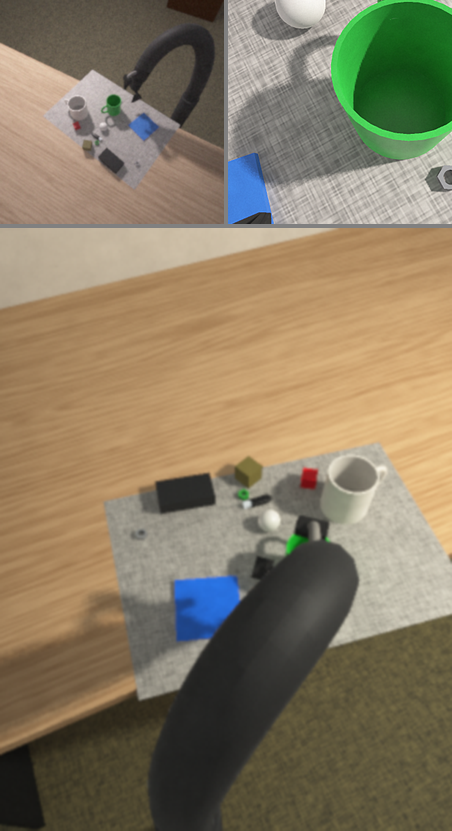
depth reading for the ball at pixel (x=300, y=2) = 0.22 meters
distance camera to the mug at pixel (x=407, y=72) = 0.23 meters
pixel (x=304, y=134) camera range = 0.23 meters
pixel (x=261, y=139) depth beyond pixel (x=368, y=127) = 0.10 meters
